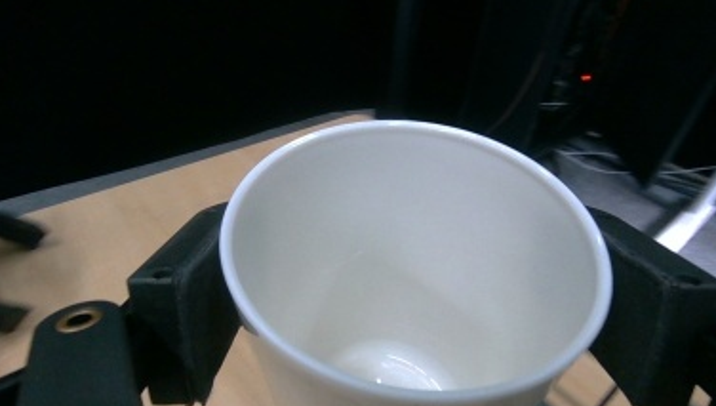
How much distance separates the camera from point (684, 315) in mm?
65

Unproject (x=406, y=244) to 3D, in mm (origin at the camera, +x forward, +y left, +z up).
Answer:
(120, -14, -12)

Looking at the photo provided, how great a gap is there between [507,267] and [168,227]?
375mm

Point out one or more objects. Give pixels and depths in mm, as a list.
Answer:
- empty cup (412,265): 124 mm

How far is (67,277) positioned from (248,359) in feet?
0.60

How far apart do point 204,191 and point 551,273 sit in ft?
1.39

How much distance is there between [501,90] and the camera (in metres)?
1.43

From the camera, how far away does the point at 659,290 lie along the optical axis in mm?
66

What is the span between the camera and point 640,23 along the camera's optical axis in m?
1.64

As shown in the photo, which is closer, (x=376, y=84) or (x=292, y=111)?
(x=292, y=111)

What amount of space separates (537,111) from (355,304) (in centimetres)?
150.3

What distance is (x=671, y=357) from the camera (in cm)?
6.7

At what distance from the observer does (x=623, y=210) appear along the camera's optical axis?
1536 millimetres

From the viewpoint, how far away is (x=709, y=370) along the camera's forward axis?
2.55 inches

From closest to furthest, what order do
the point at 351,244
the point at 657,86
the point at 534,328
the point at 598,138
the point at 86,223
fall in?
the point at 534,328, the point at 351,244, the point at 86,223, the point at 657,86, the point at 598,138

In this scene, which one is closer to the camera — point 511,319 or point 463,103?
point 511,319

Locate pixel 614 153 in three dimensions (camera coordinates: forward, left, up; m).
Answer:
(1.709, -1.062, 0.205)

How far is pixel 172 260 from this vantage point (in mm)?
69
